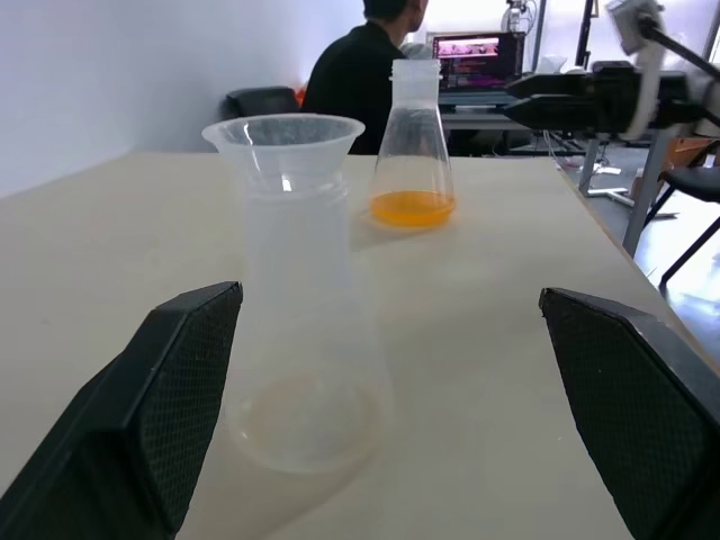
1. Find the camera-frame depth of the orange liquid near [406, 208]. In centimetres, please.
approx. 44.4 cm
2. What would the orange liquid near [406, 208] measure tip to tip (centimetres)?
approx. 8.6 cm
